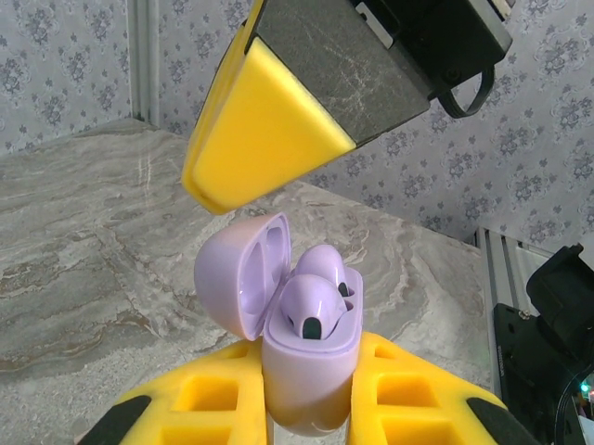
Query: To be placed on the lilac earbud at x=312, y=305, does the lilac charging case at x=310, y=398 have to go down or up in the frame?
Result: Up.
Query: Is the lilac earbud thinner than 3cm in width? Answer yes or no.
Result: Yes.
